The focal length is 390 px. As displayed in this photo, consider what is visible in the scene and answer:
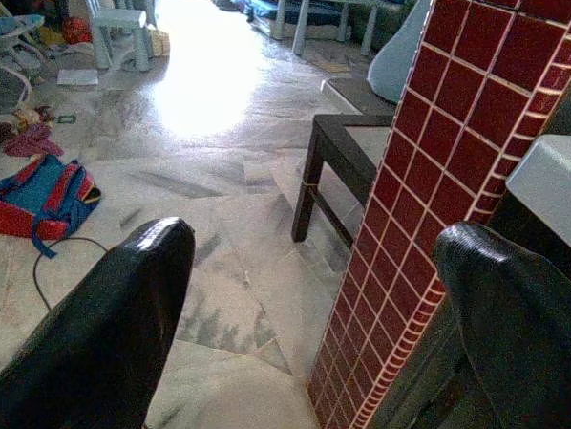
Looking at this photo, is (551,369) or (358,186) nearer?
(551,369)

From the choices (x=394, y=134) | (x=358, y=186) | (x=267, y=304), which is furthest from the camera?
(x=267, y=304)

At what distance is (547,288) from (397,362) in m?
0.505

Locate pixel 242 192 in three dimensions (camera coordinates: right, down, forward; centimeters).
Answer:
(-15.4, -7.8, 139.2)

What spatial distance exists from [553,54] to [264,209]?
1.088m

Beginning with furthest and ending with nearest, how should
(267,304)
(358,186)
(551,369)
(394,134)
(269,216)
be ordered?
(269,216)
(267,304)
(358,186)
(394,134)
(551,369)

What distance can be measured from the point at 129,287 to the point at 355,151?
0.871 meters

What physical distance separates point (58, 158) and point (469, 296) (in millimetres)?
1595

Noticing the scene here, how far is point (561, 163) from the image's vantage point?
255mm

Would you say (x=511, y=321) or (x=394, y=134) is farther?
(x=394, y=134)

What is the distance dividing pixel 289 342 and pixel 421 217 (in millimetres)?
619

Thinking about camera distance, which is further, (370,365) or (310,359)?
(310,359)

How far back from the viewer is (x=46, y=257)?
105.5 centimetres

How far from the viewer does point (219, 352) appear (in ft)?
2.990

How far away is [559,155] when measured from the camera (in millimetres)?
257

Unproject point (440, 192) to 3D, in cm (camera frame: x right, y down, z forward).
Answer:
(15.9, -2.3, 40.1)

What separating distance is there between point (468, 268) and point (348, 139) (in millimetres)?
889

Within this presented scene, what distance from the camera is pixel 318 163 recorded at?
3.404 ft

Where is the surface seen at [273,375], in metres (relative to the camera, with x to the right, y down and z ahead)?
(-0.027, 0.365, 0.887)

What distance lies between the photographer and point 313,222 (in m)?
1.312

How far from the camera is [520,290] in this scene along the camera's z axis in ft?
0.227

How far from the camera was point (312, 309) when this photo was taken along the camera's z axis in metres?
1.033

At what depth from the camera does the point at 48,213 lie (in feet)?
3.686
